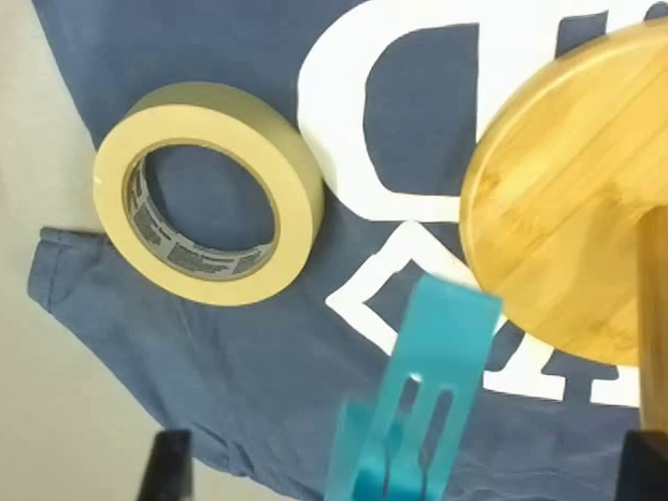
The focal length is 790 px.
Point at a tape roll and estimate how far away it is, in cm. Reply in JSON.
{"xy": [209, 115], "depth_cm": 34.7}
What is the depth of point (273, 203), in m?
0.368
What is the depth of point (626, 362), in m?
0.377
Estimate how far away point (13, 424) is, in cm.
64.1
